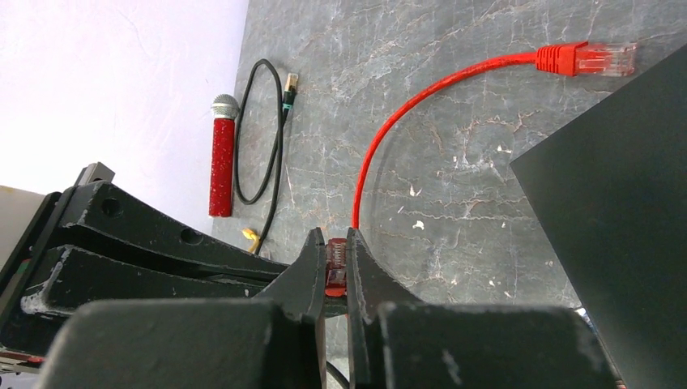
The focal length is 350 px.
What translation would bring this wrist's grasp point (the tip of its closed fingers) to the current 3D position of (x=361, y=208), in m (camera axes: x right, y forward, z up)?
(0.018, 0.156, 0.006)

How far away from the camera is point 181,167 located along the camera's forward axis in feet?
2.543

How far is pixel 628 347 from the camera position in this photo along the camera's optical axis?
0.394 feet

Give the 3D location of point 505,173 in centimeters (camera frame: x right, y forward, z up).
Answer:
(9.0, 19.2, 1.3)

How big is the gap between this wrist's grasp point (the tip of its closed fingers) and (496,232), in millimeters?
98

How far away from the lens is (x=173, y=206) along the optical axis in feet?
2.590

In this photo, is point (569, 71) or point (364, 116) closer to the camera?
point (569, 71)

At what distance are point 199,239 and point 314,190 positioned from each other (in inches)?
9.01

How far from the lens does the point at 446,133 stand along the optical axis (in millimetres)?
230

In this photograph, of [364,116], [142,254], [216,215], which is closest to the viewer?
[142,254]

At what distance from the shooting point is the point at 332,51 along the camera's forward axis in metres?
0.373

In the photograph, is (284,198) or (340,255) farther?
(284,198)

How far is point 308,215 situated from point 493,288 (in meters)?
0.234

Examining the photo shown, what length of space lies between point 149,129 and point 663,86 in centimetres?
79.9

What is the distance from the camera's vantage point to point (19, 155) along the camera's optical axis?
0.638m

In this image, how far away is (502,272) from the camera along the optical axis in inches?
7.42

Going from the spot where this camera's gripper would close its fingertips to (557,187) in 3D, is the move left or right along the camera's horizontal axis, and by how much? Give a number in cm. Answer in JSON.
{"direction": "right", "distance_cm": 9.1}

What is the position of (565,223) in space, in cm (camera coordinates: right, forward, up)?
(9.0, 14.0, -1.1)

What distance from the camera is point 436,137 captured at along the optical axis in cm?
23.7

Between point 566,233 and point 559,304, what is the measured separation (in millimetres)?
45

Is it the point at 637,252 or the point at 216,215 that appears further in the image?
the point at 216,215

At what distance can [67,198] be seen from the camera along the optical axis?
0.133 meters

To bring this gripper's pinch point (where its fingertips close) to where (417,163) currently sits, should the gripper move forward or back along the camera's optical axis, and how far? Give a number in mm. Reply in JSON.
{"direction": "forward", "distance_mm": 102}

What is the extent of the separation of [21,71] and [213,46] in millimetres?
331

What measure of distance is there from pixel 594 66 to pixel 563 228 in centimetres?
7.1

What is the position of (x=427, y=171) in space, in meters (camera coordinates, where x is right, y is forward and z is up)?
(0.059, 0.242, 0.017)

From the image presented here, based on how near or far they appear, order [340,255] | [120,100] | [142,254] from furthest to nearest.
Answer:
[120,100], [142,254], [340,255]
